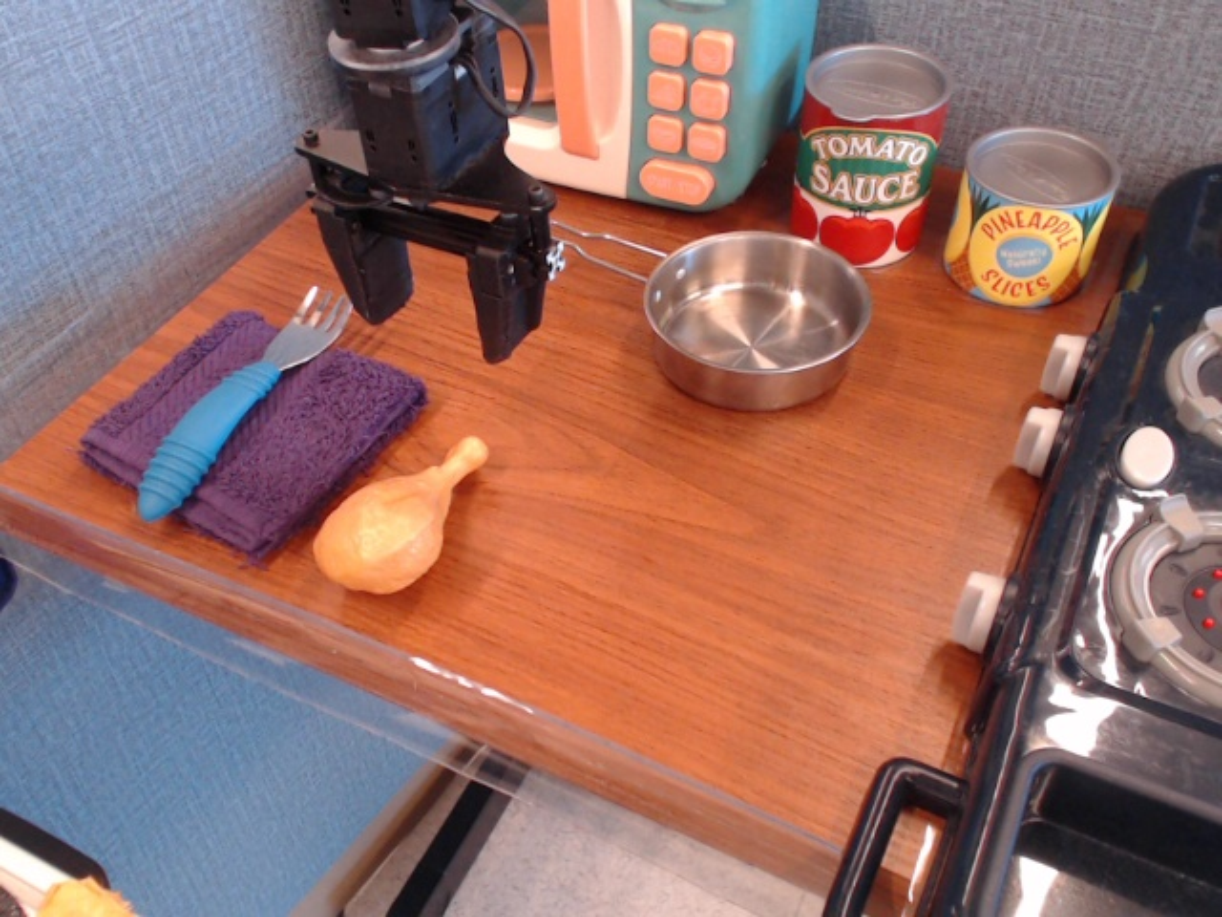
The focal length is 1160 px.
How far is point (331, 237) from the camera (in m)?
0.408
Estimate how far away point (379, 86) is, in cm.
35.5
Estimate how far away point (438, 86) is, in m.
0.356
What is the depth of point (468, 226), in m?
0.390
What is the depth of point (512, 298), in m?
0.384
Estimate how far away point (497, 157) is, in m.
0.386
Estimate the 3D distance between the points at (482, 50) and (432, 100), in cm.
2.9
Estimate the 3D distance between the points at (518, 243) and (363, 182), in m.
0.070
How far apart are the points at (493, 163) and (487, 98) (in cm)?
2.1
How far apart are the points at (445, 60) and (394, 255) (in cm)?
9.9
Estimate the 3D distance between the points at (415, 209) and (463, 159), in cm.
3.0
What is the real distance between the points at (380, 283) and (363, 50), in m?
0.100
